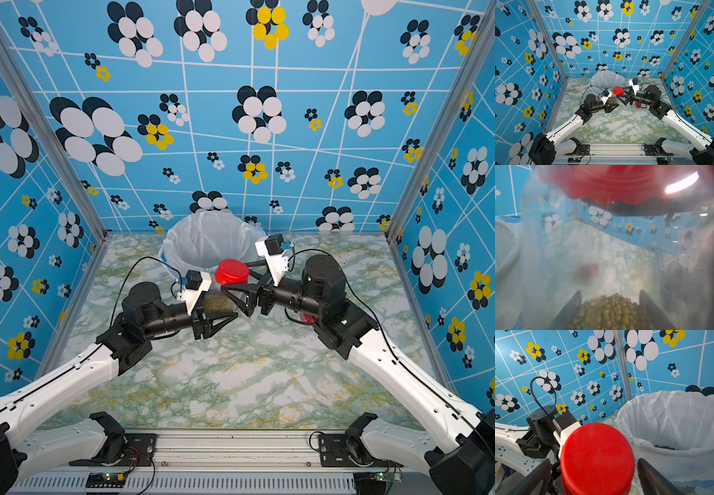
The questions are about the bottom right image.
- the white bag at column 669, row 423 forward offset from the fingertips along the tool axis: 0.23 m
